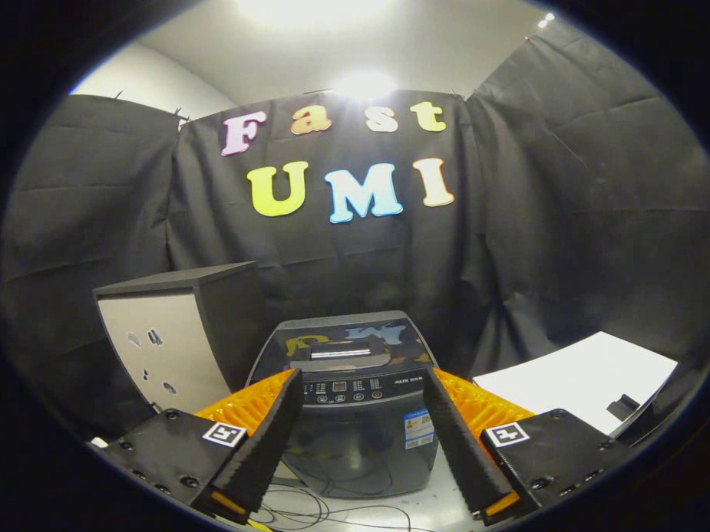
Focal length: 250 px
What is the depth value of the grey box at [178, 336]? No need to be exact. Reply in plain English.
I'd say 0.40 m.
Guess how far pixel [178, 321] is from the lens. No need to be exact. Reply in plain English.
Pixel [178, 321] sits about 0.39 m away.
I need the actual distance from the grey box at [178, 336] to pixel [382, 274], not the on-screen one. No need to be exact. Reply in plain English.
About 0.92 m.
